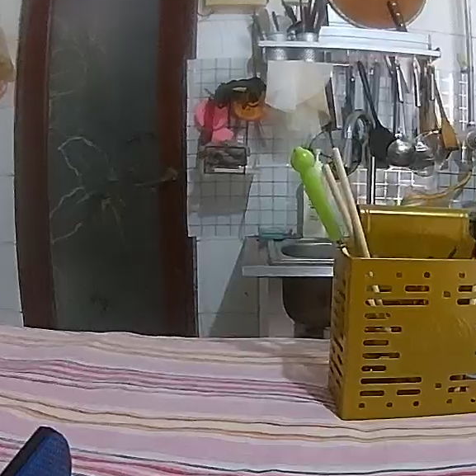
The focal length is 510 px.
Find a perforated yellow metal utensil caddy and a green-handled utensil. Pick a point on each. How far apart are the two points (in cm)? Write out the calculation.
Perforated yellow metal utensil caddy: at (426, 334), depth: about 38.5 cm
Green-handled utensil: at (302, 159), depth: about 39.4 cm
Offset across the image: about 16.8 cm
Depth offset = 39.4 - 38.5 = 0.9 cm
Distance = sqrt(offset across the image^2 + depth offset^2) = sqrt(16.8^2 + 0.9^2) = 16.8 cm
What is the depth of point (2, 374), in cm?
43.2
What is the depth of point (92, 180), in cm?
164.9
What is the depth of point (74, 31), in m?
1.534
